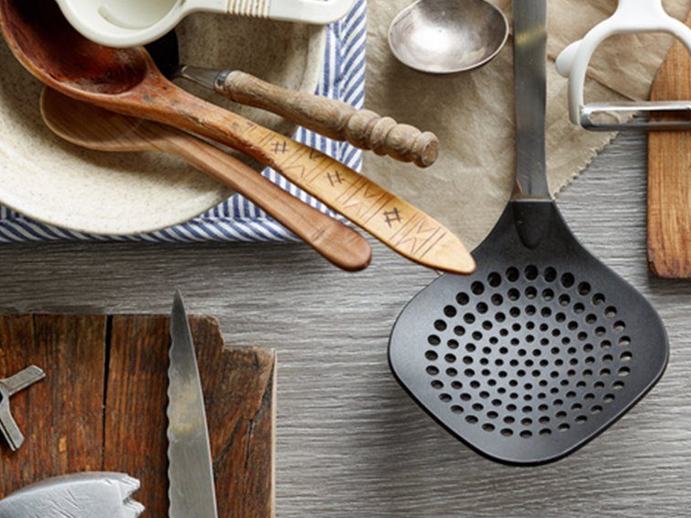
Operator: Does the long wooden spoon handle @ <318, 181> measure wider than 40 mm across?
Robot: no
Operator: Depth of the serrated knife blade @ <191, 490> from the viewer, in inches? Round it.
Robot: approximately 34 in
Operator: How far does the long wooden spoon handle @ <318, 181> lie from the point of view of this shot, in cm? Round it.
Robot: approximately 79 cm
